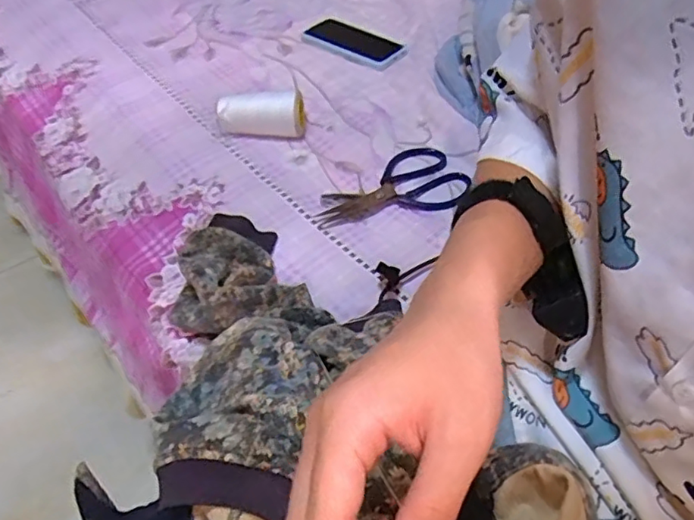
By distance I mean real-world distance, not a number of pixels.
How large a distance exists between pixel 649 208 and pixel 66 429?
1028 mm

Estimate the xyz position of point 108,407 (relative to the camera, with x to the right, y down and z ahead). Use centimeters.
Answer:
(-41.8, 26.1, 102.8)

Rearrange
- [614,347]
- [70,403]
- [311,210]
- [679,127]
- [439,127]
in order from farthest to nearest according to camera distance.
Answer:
1. [70,403]
2. [439,127]
3. [311,210]
4. [614,347]
5. [679,127]

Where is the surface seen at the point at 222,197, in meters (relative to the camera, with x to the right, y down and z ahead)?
(-0.149, -0.074, 0.695)

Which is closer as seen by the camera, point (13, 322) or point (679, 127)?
point (679, 127)

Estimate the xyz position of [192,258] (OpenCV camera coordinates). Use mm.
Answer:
(-157, -1, 589)

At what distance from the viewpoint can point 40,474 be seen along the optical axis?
971mm

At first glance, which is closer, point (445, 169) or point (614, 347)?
point (614, 347)

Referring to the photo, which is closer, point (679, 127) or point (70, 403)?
point (679, 127)

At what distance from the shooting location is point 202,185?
27.93 inches

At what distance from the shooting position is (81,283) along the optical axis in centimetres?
82.7

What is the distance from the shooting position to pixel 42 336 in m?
1.12

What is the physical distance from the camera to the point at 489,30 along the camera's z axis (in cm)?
72.0

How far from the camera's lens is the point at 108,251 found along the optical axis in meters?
0.70

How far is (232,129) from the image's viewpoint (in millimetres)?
765

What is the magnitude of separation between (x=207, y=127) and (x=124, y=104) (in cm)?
14.0

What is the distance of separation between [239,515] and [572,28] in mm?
336

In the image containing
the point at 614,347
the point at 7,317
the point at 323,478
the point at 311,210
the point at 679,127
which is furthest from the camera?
the point at 7,317

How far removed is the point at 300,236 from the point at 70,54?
52.6 centimetres

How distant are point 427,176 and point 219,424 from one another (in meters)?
0.44

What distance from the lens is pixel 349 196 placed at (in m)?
0.69

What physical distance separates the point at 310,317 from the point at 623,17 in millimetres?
370

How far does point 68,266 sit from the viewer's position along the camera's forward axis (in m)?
0.85
